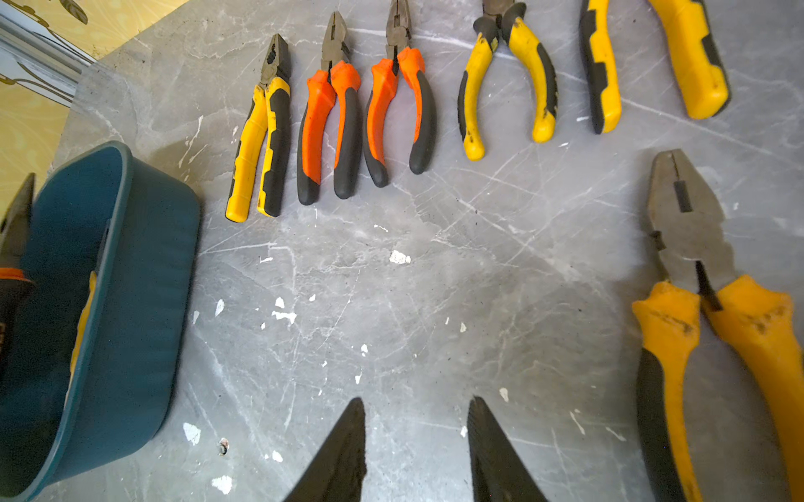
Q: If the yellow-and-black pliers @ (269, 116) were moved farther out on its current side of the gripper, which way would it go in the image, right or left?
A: left
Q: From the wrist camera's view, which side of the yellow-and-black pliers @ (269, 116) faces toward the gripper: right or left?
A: right
